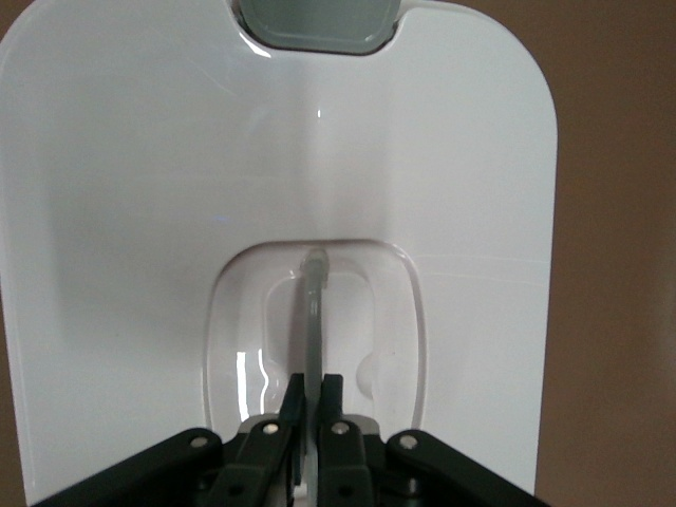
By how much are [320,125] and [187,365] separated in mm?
118

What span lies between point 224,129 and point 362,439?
0.412 ft

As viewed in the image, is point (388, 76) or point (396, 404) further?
point (396, 404)

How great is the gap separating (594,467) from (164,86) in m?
0.577

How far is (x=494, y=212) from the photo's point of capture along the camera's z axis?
0.192 m

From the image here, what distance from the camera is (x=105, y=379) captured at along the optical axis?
0.553 feet

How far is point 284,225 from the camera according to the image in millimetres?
176

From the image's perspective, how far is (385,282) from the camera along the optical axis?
19.0 cm

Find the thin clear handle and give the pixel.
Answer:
(316,306)

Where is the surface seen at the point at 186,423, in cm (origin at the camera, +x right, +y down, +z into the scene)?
(-6.9, 7.3, 18.1)

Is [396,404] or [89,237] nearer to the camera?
[89,237]

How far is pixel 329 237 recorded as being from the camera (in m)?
0.181

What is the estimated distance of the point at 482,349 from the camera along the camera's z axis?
20.0 cm

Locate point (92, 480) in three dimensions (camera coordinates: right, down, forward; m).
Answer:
(-0.059, 0.052, 0.096)

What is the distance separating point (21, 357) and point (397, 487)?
0.492 ft

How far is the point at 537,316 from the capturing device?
20.1 cm

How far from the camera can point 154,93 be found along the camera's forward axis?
156mm

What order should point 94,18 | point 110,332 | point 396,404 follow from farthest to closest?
point 396,404 > point 110,332 > point 94,18
